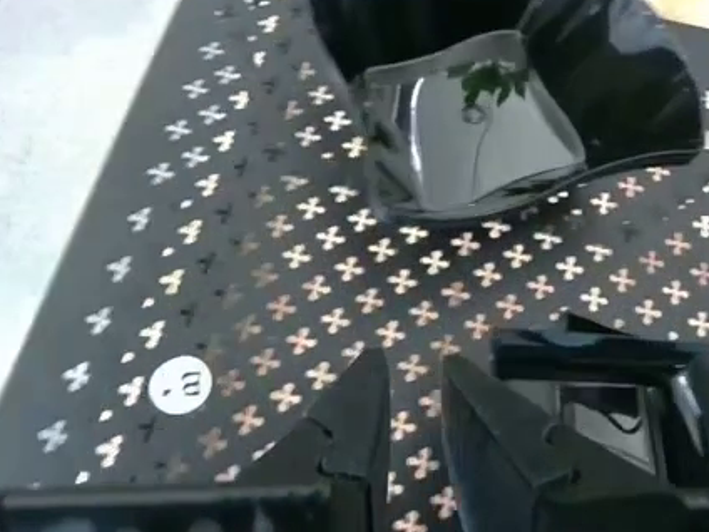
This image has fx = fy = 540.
(1) distance camera the black perforated rack at [268, 260]
[1] 29.5 cm
[2] 16.0 cm
Solution: [2] 16.0 cm
(2) distance camera the small round white sticker at [179, 382]
[1] 14.7 cm
[2] 9.2 cm
Solution: [1] 14.7 cm
(3) distance camera the spot at [4, 46]
[1] 137.5 cm
[2] 67.2 cm
[3] 32.8 cm
Solution: [1] 137.5 cm
(4) distance camera the spot at [524, 420]
[1] 4.4 cm
[2] 1.6 cm
[3] 7.4 cm
[4] 2.7 cm
Solution: [3] 7.4 cm
(5) distance camera the spot at [408, 491]
[1] 13.8 cm
[2] 9.6 cm
[3] 19.9 cm
Solution: [1] 13.8 cm
(6) distance camera the spot at [673, 116]
[1] 20.7 cm
[2] 13.5 cm
Solution: [2] 13.5 cm
(7) how far is the black perforated rack at [268, 260] from the small round white sticker at [179, 382] in real life
[1] 14.0 cm
[2] 7.6 cm
[3] 4.2 cm
[4] 25.6 cm
Solution: [3] 4.2 cm
(8) what depth is the spot at [430, 32] at
[1] 61.5 cm
[2] 32.1 cm
[3] 16.8 cm
[4] 8.8 cm
Solution: [3] 16.8 cm
